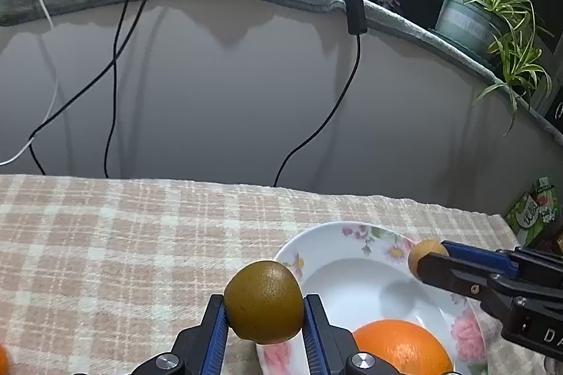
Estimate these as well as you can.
- nearer the camera? the green-brown round fruit or the potted plant
- the green-brown round fruit
- The green-brown round fruit less wide than 4.7 centimetres?
- yes
- Which has the lower depth value, the large orange or the flowered white plate?
- the large orange
- Tell me the distance between the camera and the checked cloth.
- 19 centimetres
